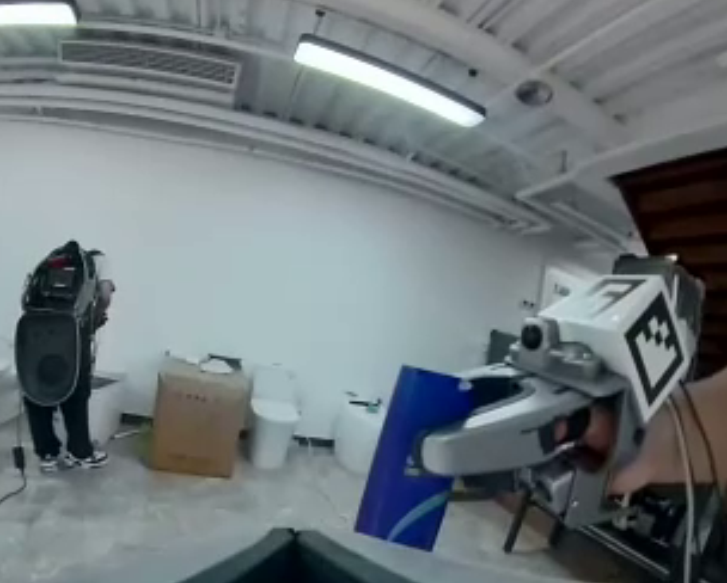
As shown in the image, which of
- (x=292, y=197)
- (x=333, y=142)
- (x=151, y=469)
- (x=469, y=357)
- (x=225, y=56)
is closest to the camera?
(x=151, y=469)

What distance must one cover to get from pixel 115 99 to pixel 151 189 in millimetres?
796

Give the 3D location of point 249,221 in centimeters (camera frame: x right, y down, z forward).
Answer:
(-96.4, -63.4, 304.5)

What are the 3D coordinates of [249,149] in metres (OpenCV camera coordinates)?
(-0.934, -1.254, 2.981)

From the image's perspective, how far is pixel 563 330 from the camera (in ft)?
0.770

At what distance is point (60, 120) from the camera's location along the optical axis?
7.693 feet

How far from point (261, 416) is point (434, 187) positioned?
246.0cm

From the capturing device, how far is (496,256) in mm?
4065

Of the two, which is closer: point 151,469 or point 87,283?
point 87,283

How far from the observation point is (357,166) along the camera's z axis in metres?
3.124

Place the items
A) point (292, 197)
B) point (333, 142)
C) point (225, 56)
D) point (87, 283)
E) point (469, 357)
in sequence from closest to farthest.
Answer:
1. point (87, 283)
2. point (225, 56)
3. point (333, 142)
4. point (292, 197)
5. point (469, 357)

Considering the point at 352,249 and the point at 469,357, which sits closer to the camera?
the point at 352,249

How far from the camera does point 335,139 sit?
2.844 meters

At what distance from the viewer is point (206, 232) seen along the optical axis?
2.896 m

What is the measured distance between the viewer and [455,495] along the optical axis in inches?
99.89

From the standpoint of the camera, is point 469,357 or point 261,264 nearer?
point 261,264

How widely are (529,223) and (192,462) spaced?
12.575 ft

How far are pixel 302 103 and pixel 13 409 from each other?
134.09 inches

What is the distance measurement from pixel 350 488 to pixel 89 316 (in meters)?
2.082

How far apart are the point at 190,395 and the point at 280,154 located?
2169 mm

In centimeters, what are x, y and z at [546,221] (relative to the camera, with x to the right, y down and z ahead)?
(189.8, -76.1, 372.0)

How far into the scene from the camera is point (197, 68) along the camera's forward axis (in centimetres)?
220.4

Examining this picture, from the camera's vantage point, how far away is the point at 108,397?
2036 millimetres
